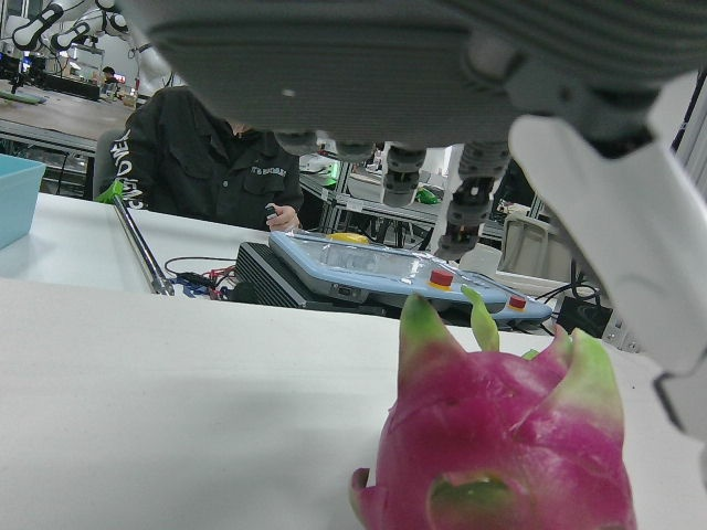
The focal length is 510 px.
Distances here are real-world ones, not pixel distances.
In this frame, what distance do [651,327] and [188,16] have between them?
8.4 cm

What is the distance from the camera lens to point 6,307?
0.35 metres

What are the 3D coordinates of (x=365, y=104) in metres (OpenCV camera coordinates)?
(0.002, -0.029, 0.094)

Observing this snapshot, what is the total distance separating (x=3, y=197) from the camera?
63.5cm

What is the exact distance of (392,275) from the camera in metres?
0.66

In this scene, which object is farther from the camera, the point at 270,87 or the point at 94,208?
the point at 94,208

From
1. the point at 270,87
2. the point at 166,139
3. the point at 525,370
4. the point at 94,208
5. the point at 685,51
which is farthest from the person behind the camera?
the point at 166,139

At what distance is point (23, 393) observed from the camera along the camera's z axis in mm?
267

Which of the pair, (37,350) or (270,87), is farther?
(37,350)

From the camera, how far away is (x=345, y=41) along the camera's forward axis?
0.262 ft

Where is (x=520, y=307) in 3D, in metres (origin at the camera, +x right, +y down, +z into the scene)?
(0.300, 0.081, 0.925)

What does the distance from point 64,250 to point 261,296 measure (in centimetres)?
30.6

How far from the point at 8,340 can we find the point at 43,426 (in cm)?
9.3

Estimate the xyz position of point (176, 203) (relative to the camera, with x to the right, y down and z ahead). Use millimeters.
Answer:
(-475, -157, 1354)

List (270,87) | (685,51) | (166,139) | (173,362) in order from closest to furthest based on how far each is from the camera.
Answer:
(685,51)
(270,87)
(173,362)
(166,139)

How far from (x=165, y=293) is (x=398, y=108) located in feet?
1.91

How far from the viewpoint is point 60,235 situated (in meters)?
0.78

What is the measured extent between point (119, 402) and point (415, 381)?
0.576 ft

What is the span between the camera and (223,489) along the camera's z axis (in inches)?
9.39

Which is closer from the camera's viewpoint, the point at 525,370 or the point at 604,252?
the point at 604,252

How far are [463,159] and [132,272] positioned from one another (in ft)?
2.09

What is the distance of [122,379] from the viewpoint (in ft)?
1.00

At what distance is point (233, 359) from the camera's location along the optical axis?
1.188 ft
